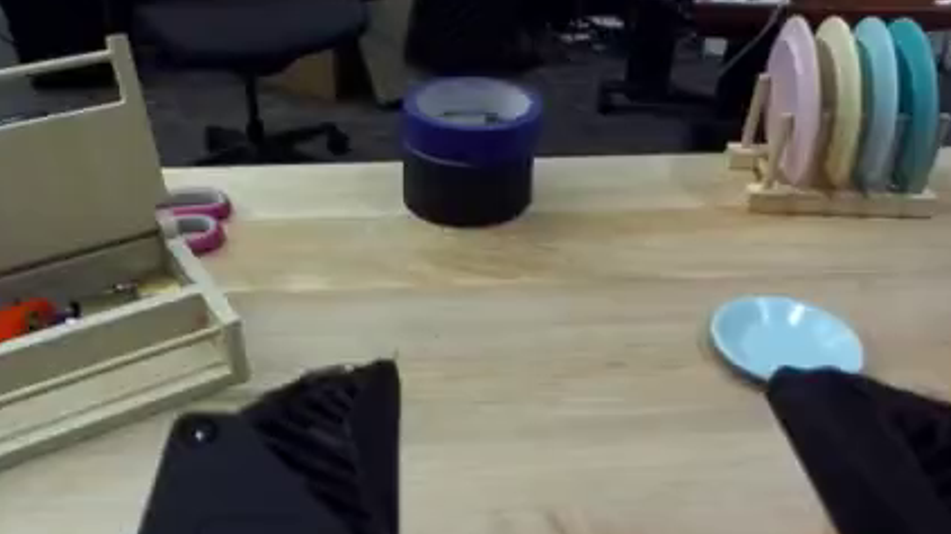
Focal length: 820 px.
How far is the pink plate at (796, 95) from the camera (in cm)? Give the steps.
Physical size ≈ 10.9 cm
Opposite edges: (791, 181), (798, 16)
Size in the image = √((798 − 791)² + (181 − 16)²) = 165 px
Distance = focal length × physical size ÷ size in the image = 820 × 10.9 ÷ 165 = 54.2 cm
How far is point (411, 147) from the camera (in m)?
0.568
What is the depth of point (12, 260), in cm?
45.6
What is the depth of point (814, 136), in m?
0.539
